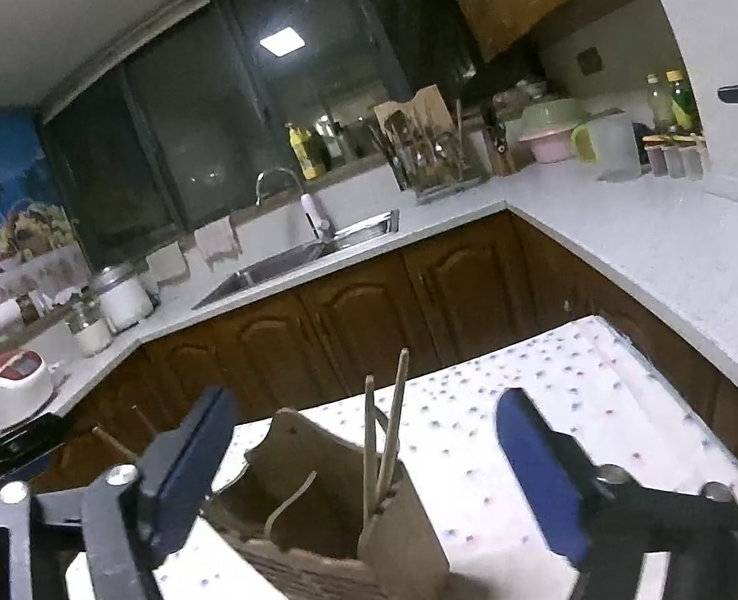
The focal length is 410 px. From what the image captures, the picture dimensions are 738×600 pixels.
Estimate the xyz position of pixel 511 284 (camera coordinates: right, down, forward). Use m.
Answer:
(0.447, -0.045, 1.251)

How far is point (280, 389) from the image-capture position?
1.454 meters

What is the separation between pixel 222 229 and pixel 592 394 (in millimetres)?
1728

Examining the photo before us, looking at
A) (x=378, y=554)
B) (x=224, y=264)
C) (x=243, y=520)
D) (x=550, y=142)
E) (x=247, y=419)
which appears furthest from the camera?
(x=224, y=264)

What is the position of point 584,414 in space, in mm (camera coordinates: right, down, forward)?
(223, 120, 378)

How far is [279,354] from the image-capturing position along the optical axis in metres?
1.402

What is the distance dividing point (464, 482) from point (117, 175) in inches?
92.06

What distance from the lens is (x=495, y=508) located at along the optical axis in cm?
32.7

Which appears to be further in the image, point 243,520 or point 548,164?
point 548,164

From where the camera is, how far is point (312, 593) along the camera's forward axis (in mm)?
260

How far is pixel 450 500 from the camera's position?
0.359m

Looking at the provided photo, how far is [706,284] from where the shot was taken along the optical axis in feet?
1.222

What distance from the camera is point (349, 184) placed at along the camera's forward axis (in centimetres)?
169.9

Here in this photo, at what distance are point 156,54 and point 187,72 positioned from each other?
242 mm

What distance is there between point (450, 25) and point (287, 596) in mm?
2045

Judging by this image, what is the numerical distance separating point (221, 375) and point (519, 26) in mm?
1579

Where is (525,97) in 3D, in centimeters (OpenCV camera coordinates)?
(66.9, -84.7, 151.9)

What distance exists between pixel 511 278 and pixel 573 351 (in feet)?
2.612

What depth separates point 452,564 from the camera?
11.43 inches

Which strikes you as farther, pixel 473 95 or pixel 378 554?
pixel 473 95

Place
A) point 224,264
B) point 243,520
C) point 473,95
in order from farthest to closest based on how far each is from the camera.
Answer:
point 224,264, point 473,95, point 243,520

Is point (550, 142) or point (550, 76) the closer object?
point (550, 142)

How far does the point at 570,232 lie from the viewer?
2.308 feet
